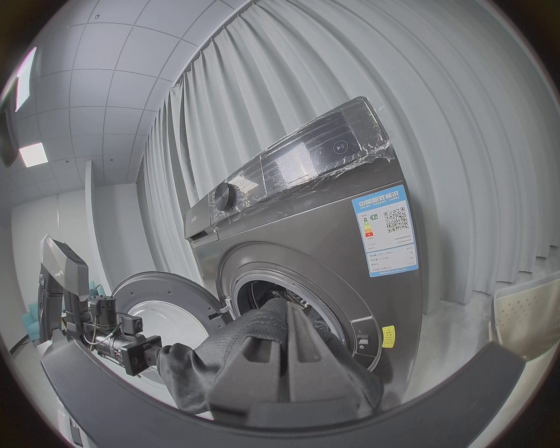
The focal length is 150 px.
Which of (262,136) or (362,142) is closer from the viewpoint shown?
(362,142)

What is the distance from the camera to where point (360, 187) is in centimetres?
17.4

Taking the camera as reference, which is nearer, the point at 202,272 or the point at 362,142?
the point at 362,142

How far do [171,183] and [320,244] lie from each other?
1.684 metres

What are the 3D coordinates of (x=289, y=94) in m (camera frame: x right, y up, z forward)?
(0.050, 0.739, 0.706)

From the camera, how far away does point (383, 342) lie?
183 millimetres

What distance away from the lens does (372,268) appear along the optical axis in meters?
0.183

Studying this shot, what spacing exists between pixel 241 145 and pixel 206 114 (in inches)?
24.61

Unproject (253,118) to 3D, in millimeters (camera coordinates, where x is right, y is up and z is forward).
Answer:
(-179, 702, 880)

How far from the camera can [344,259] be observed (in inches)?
8.07

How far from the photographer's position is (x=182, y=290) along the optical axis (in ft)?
1.222

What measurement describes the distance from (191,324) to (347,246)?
487mm

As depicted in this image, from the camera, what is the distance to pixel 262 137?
877 mm

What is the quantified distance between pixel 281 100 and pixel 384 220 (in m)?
0.963

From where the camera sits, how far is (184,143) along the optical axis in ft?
4.142

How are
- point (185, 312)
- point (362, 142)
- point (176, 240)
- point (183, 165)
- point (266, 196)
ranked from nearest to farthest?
1. point (362, 142)
2. point (266, 196)
3. point (185, 312)
4. point (183, 165)
5. point (176, 240)

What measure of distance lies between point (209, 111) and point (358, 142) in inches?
57.26

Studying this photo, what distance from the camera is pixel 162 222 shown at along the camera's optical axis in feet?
5.598

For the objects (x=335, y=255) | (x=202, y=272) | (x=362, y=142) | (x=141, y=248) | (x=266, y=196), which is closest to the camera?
(x=362, y=142)

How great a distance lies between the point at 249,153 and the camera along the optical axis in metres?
0.931

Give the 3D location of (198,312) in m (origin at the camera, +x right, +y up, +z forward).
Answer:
(-0.246, -0.267, 0.381)

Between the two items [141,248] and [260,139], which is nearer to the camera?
[260,139]

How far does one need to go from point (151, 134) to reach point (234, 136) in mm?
1986
